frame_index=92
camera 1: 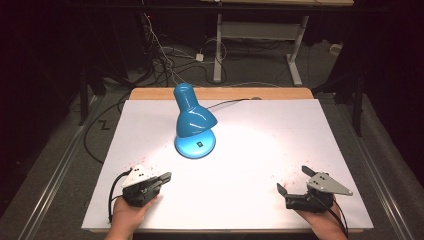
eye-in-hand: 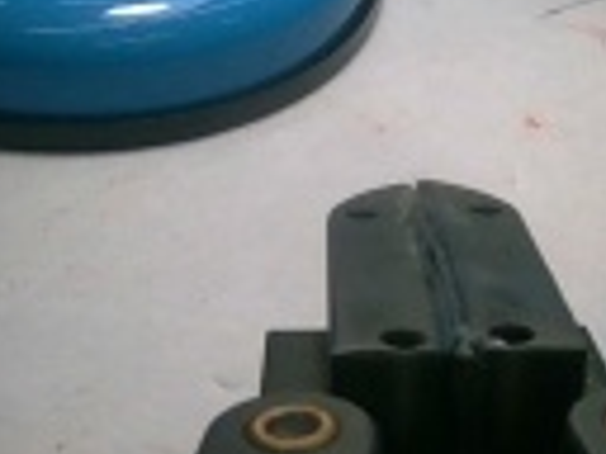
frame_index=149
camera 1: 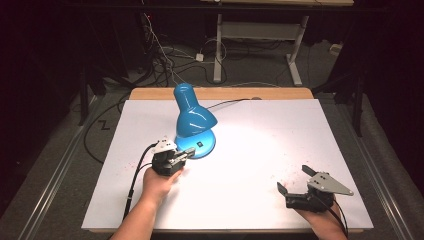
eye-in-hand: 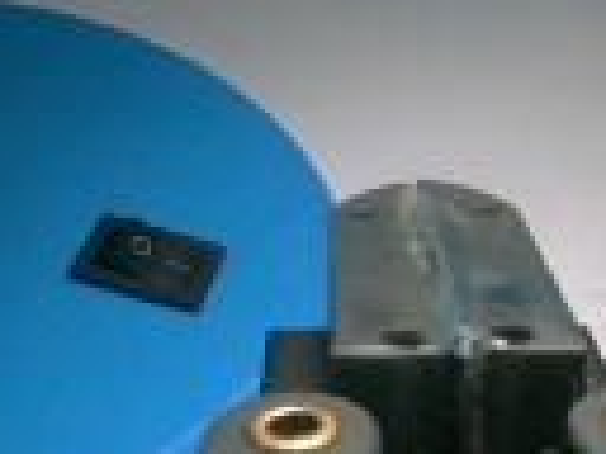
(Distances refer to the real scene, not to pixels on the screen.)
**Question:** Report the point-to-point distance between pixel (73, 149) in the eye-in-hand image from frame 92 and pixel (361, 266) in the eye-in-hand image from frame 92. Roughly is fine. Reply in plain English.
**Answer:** It's about 114 mm.

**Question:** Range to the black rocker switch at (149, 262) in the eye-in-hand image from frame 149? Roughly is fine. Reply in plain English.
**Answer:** The depth is 164 mm.

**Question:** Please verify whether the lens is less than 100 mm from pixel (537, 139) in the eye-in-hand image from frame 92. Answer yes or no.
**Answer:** No

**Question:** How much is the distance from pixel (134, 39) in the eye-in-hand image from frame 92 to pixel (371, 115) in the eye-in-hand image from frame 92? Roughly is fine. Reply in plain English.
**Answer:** The distance is about 52 mm.

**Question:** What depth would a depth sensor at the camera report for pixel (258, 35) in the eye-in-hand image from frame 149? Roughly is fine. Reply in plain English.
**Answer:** Pixel (258, 35) in the eye-in-hand image from frame 149 sits about 269 mm away.

